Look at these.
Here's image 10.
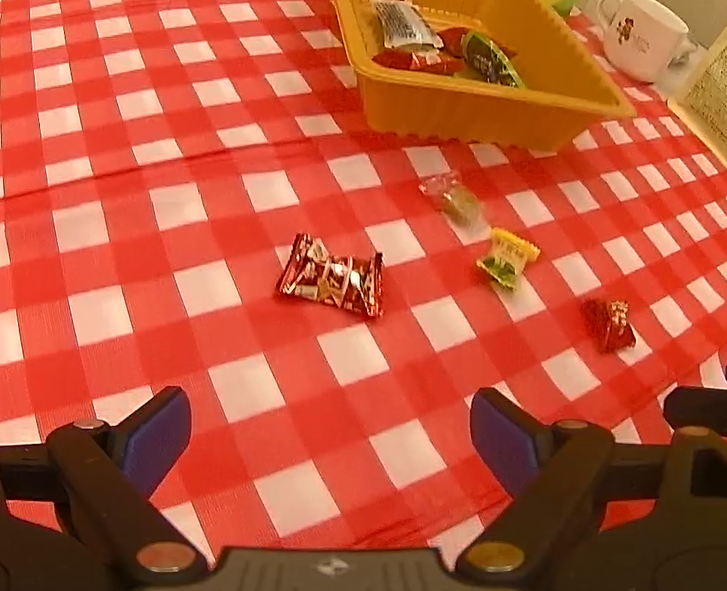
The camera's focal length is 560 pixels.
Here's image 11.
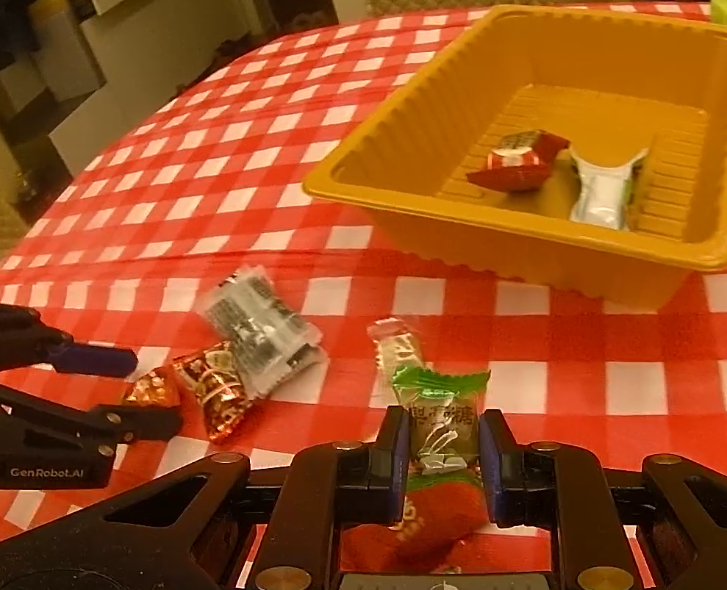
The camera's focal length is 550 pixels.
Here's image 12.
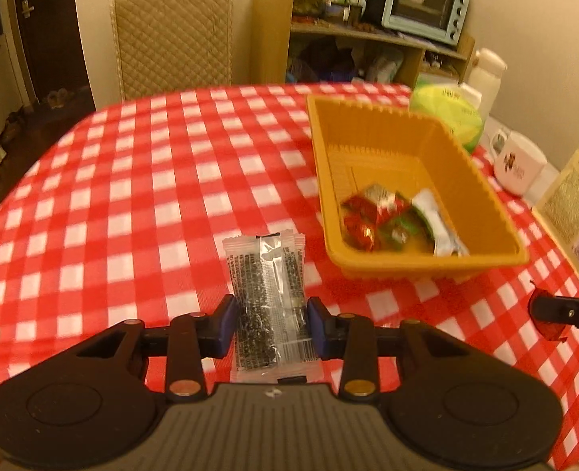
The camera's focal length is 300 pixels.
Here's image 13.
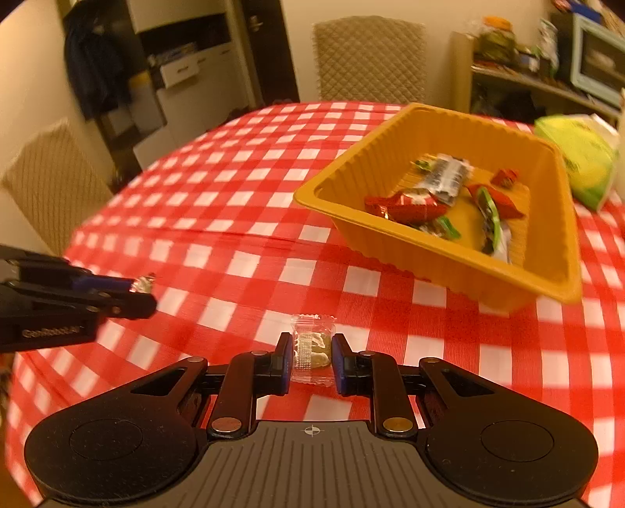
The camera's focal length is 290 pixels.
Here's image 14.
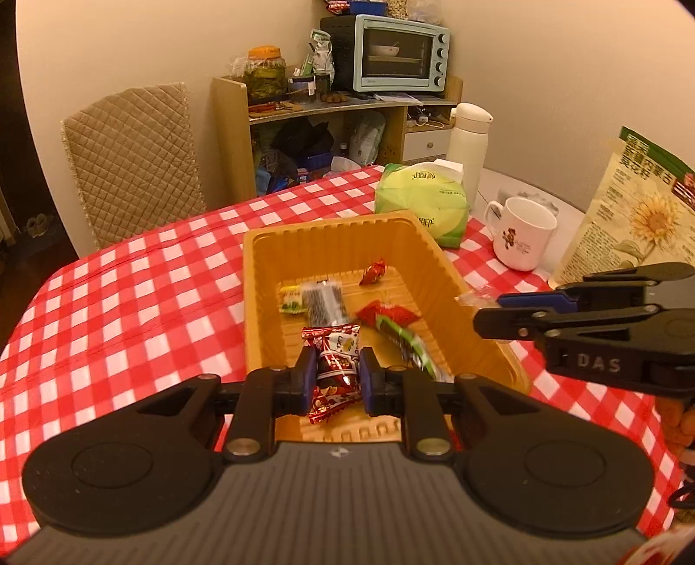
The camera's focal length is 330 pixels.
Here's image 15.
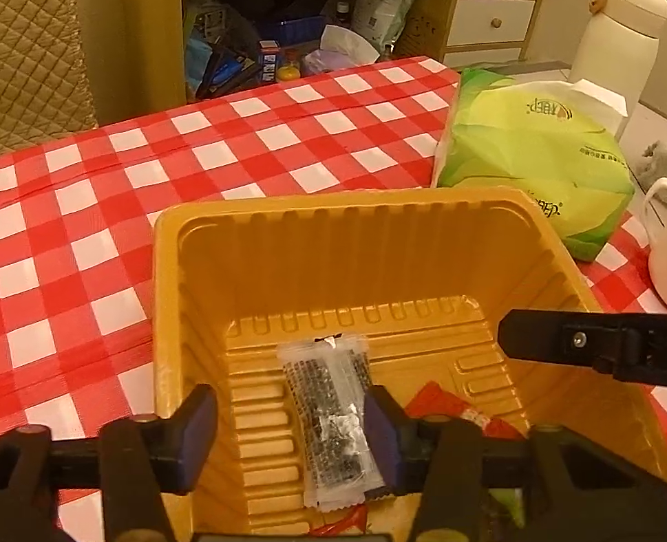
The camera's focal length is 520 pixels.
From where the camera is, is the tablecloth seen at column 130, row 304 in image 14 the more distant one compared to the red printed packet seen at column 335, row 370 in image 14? Yes.
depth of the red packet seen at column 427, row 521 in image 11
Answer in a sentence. The depth is 19.7 centimetres.
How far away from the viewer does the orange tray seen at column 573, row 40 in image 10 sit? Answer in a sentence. It's roughly 41.6 centimetres from the lens.
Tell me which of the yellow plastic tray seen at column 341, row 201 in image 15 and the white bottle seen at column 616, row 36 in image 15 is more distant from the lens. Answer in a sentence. The white bottle is more distant.
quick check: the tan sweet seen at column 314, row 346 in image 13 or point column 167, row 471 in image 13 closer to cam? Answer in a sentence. Pretty sure it's point column 167, row 471 in image 13.
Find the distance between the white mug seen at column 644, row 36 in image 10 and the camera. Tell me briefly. Around 51.3 centimetres.
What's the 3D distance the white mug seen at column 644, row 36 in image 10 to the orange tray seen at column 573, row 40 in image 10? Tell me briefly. About 17.7 centimetres, straight-line.
